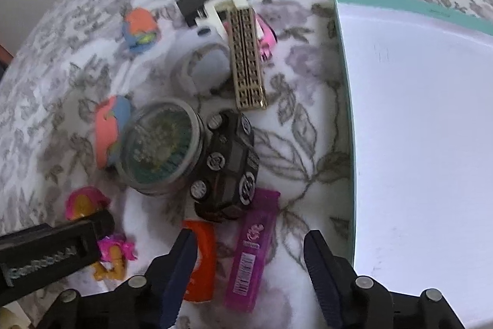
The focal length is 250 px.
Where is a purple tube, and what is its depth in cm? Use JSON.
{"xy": [255, 233], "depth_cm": 14.6}
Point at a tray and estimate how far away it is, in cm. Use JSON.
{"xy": [459, 184], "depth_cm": 12.9}
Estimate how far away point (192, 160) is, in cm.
14.8
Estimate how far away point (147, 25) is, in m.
0.225
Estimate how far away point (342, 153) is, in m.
0.160
